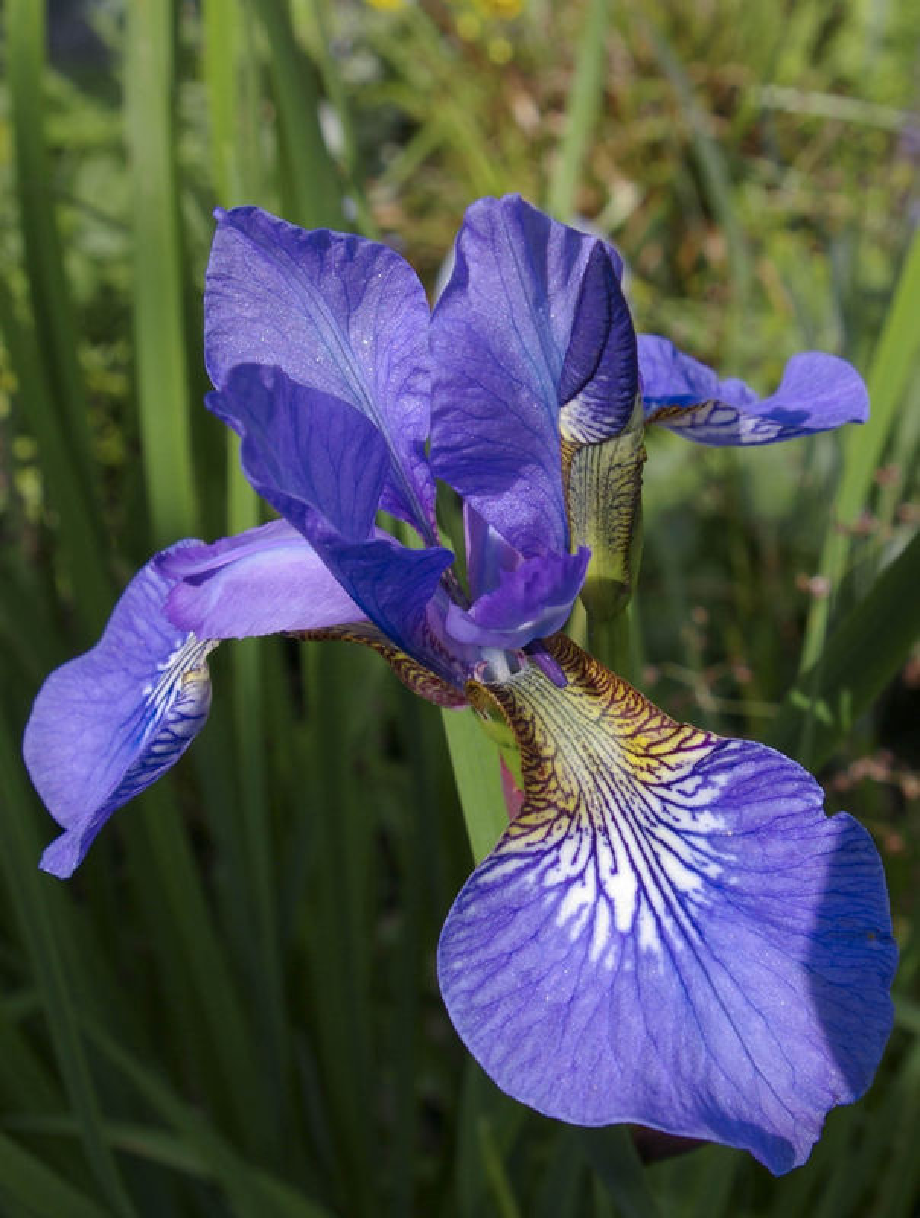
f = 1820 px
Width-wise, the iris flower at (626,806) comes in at 9.3 cm.
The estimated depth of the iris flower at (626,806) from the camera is 18.2 cm.
